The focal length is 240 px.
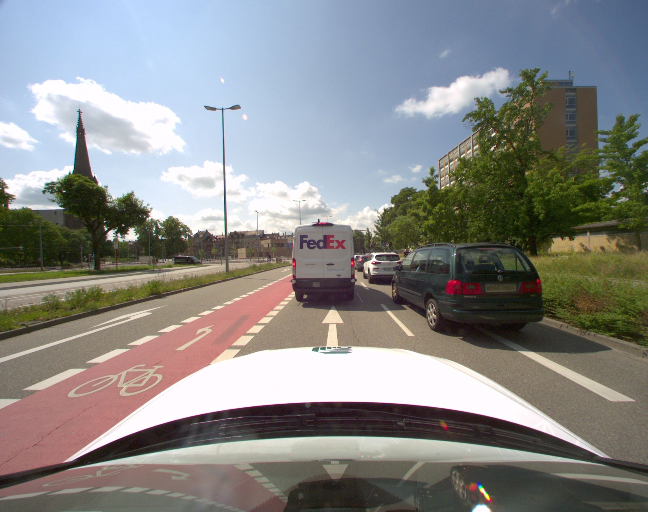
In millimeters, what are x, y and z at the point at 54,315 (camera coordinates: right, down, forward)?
(-6552, 1428, 5802)

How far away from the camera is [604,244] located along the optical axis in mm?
22535

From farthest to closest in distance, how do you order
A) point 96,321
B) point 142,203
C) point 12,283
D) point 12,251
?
point 12,251
point 142,203
point 12,283
point 96,321

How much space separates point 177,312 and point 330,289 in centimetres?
427

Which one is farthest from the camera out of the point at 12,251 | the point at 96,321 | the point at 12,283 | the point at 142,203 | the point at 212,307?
the point at 12,251

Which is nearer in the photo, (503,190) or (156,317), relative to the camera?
(156,317)

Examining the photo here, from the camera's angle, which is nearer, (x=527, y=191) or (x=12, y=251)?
(x=527, y=191)

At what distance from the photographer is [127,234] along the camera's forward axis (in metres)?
31.0

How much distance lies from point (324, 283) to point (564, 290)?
5.45 meters

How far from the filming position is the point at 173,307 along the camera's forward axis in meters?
7.33

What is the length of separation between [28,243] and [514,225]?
126 metres

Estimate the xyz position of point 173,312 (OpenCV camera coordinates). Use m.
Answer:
(-4.30, 1.58, 6.71)

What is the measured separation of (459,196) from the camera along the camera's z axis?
21.4 m

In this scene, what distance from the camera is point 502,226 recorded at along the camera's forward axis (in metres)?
20.3

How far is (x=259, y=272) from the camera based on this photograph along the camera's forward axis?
21206mm

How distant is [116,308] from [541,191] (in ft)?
77.5

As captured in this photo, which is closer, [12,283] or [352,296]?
[352,296]

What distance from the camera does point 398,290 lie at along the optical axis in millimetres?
7288

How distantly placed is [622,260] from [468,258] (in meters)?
10.5

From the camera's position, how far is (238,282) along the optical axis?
13.9m

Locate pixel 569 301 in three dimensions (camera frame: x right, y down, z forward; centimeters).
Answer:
(481, 93, 484)

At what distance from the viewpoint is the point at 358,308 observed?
272 inches

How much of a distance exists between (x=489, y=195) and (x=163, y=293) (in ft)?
83.5
